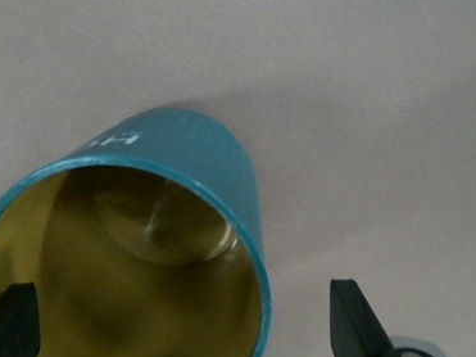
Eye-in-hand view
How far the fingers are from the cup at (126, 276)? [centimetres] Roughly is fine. 5
